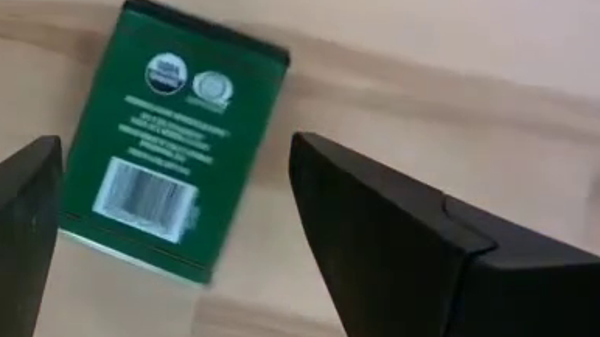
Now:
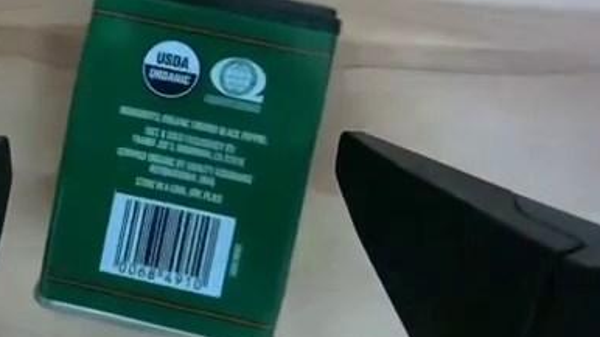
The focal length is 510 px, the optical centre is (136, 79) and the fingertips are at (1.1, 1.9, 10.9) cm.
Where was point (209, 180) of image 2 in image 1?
[181, 157]
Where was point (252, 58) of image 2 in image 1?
[225, 73]
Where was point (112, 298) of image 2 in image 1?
[99, 232]
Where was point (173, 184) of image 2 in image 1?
[155, 156]
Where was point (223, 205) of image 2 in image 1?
[189, 177]
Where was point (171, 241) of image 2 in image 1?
[148, 197]
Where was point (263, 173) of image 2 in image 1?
[221, 157]
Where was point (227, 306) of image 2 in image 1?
[182, 250]
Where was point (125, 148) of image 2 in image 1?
[124, 125]
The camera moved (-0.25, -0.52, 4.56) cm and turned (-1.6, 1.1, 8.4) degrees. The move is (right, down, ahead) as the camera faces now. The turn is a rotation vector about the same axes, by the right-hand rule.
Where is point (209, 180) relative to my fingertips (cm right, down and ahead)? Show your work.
Match in image 1: (181, 157)
Lens distortion: small
Without the rotation = (181, 157) rotated by (1.6, -1.1, -8.4) degrees = (181, 136)
Disparity in y = 136 - 180 = -44 px
Pixels from centre = 136 - 79 = 57 px
Depth = (focal length * move down - pixels from centre * move ahead) / disparity = (510 * (-0.52) - 57 * 4.56) / (-44) = (-265.2 - 259.92) / (-44) = -525.12 / (-44) = 11.9 cm
Right of the camera = (x - centre x) * depth / focal length = (209 - 136) * 11.9 / 510 = 1.7 cm
Down from the camera = (y - centre y) * depth / focal length = (180 - 79) * 11.9 / 510 = 2.4 cm
Offset = (right, down, depth) - fingertips = (1.7, 2.4, 11.9) - (1.1, 1.9, 10.9) = (0.6, 0.5, 1.0) cm
Between the fingers? maybe
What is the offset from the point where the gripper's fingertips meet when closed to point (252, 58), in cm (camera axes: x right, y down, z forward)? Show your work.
Match in image 1: (225, 73)
Lens distortion: small
Without the rotation = (225, 73) rotated by (1.6, -1.1, -8.4) degrees = (212, 47)
Disparity in x = 212 - 252 = -40 px
Pixels from centre = 212 - 136 = 76 px
Depth = (focal length * move right - pixels from centre * move ahead) / disparity = (510 * (-0.25) - 76 * 4.56) / (-40) = (-127.5 - 346.56) / (-40) = -474.06 / (-40) = 11.9 cm
Right of the camera = (x - centre x) * depth / focal length = (252 - 136) * 11.9 / 510 = 2.7 cm
Down from the camera = (y - centre y) * depth / focal length = (58 - 79) * 11.9 / 510 = -0.5 cm
Offset = (right, down, depth) - fingertips = (2.7, -0.5, 11.9) - (1.1, 1.9, 10.9) = (1.6, -2.4, 1.0) cm
Between the fingers? no
